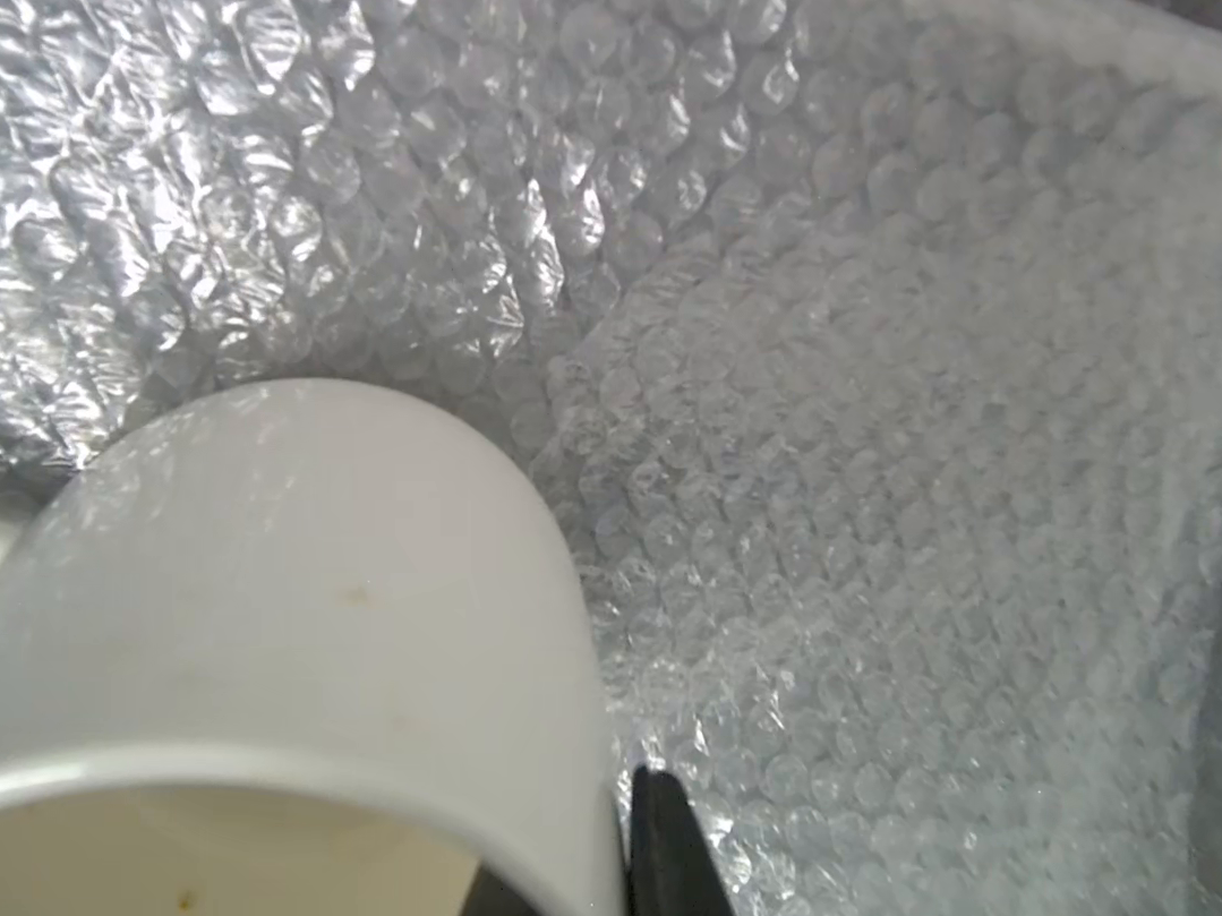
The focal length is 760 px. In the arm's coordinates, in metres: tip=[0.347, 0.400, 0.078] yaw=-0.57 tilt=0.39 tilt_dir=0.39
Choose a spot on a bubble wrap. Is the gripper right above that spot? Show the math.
Bubble wrap: pixel (102, 63)
Going straight down, the gripper lands at: (525, 599)
Offset right in the picture ~ -0.069 m
Offset up in the picture ~ 0.093 m
Picture right, in the arm's axes = (cos(yaw), sin(yaw)) = (cos(-0.57), sin(-0.57)) = (0.842, -0.540)
Picture up, in the arm's axes = (-sin(yaw), cos(yaw)) = (0.540, 0.842)
Move = offset right * picture right + offset up * picture up = -0.069 * (0.842, -0.540) + 0.093 * (0.540, 0.842) = (-0.008, 0.116) m
Goal = tip + move = (0.347, 0.400) + (-0.008, 0.116) = (0.339, 0.516) m
Length of the move = sqrt((-0.008)**2 + 0.116**2) = 0.116 m
Lined up (within 0.02 m)? 0.116 >= 0.02, so no
